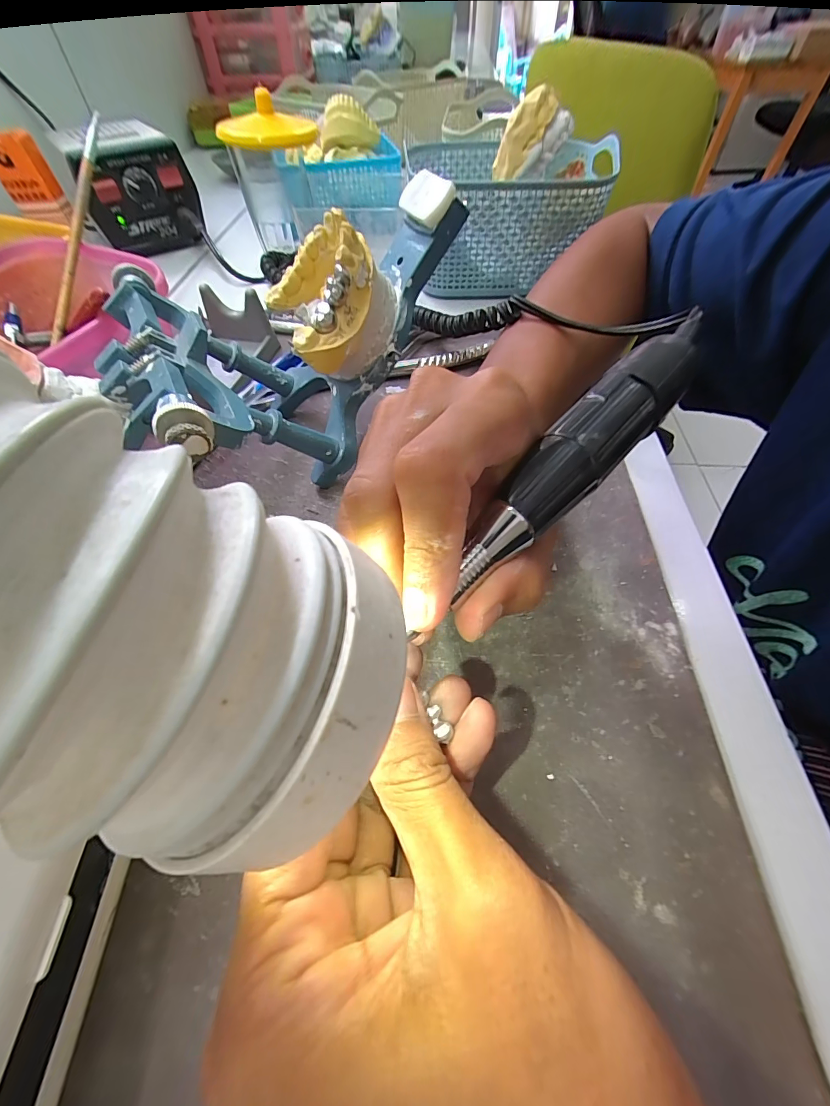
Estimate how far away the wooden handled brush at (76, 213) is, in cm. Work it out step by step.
Opposite edges: (95, 113), (57, 342)
Actual span parallel to the image plane: about 14.8 cm
Span in the image = sqrt((95 - 57)^2 + (342 - 113)^2) = 232 px
Focal length: about 410 px
Distance = focal length * actual span / span in the image = 410 * 14.8 / 232 = 26.2 cm
